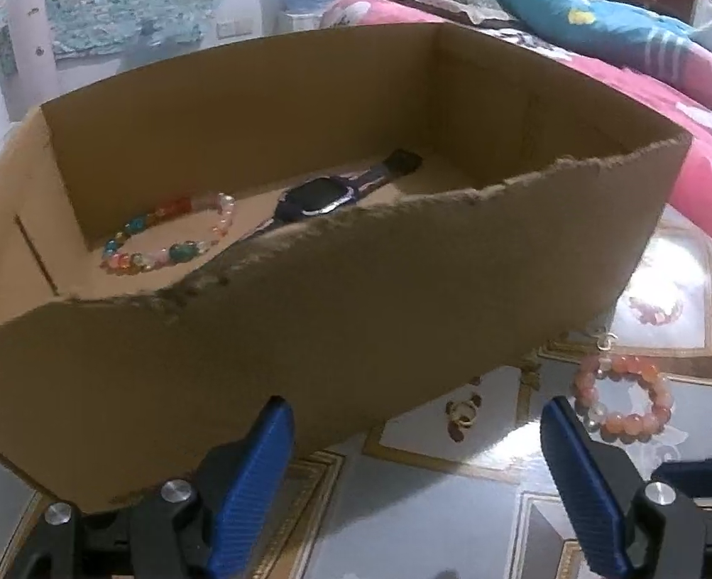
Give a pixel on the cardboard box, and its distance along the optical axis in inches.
(342, 318), 4.8 inches
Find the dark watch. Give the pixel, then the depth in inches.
(319, 195), 11.1 inches
